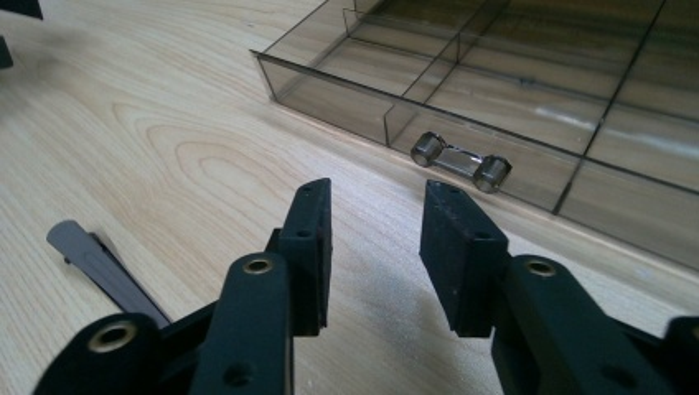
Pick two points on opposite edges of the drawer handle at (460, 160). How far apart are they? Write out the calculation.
Real size ≈ 3.4 cm
Edge pixels: (416, 142), (506, 180)
Apparent size = √((506 - 416)² + (180 - 142)²) = 98 px
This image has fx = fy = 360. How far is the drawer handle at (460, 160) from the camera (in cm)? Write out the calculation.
Distance from the camera = focal length · real size / apparent size = 360 · 3.4 / 98 = 12.5 cm
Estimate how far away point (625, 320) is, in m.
0.10
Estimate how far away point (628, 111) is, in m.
0.15
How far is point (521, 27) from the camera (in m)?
0.20
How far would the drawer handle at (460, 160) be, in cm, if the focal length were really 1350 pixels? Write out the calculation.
Distance from the camera = focal length · real size / apparent size = 1350 · 3.4 / 98 = 46.8 cm
